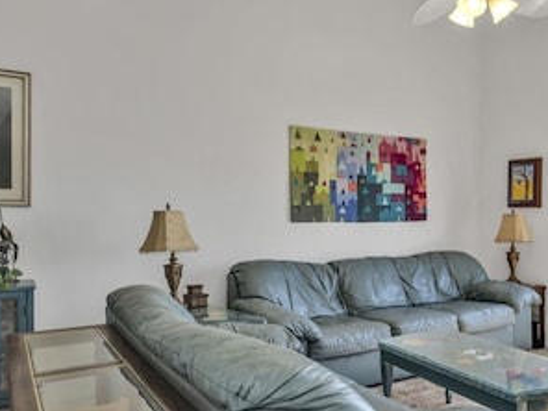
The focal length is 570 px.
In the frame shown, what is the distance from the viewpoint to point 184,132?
14.3 feet

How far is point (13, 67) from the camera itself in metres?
3.93

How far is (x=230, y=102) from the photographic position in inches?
178

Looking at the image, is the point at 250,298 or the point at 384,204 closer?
the point at 250,298

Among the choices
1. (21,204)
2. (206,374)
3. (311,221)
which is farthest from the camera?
(311,221)

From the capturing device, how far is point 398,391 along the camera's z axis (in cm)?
377

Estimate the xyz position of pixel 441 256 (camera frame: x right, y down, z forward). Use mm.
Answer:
(1569, 473, 5110)

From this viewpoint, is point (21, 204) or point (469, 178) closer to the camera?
point (21, 204)

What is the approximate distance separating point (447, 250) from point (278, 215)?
1.83 m

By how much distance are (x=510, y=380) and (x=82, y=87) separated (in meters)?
3.21

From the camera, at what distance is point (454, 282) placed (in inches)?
195

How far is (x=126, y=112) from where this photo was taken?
4178 millimetres

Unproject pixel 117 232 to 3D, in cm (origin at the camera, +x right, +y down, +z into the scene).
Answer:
(-103, 20, 411)

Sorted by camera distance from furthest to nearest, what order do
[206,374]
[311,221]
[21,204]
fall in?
[311,221] > [21,204] > [206,374]

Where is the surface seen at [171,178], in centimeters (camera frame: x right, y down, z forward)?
(-70, -17, 428)

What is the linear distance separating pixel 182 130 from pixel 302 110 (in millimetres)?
1028

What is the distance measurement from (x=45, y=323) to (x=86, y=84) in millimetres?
1571

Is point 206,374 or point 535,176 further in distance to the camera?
point 535,176

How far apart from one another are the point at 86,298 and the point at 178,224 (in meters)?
0.85

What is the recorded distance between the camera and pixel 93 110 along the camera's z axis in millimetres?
4088

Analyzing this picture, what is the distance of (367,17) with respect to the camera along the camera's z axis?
514 centimetres

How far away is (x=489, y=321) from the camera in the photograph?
14.0ft

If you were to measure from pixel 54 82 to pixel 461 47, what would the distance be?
368 centimetres
